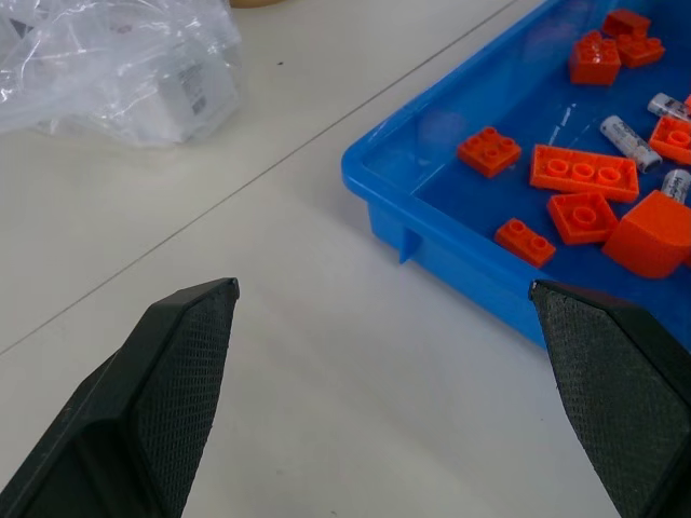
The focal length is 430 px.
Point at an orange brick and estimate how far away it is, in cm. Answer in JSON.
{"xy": [514, 236], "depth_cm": 23.3}
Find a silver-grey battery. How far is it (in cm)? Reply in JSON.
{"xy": [665, 107], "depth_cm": 28.6}
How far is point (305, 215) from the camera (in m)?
0.273
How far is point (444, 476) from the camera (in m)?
0.180
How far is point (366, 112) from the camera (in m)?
0.324
